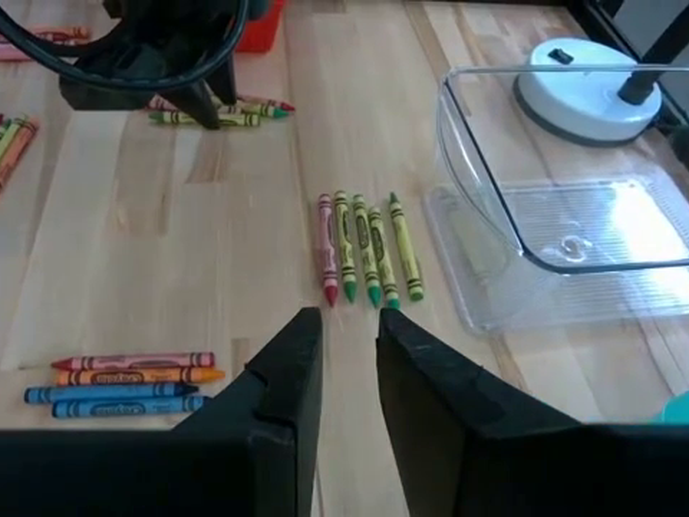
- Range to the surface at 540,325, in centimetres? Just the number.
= 32.1
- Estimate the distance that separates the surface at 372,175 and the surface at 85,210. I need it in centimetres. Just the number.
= 21.6
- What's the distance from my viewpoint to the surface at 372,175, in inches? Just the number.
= 14.9
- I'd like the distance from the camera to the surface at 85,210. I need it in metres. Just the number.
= 0.320
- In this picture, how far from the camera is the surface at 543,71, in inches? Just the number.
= 17.3
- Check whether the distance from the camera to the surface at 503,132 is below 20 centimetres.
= Nope
